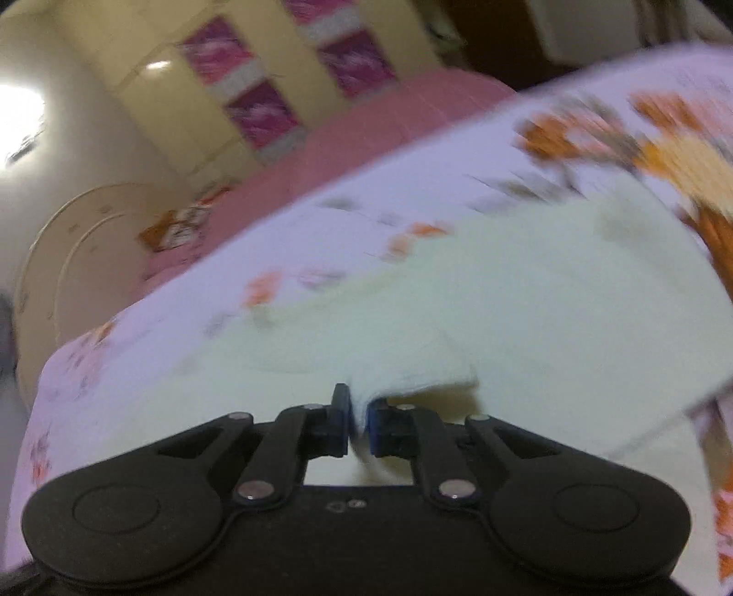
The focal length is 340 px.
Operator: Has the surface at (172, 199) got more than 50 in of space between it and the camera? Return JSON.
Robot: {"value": true}
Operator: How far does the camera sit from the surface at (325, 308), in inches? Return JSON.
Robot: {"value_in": 10.9}
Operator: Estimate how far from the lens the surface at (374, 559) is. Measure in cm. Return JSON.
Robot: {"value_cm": 4.1}
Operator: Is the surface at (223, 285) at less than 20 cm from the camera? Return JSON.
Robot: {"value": false}
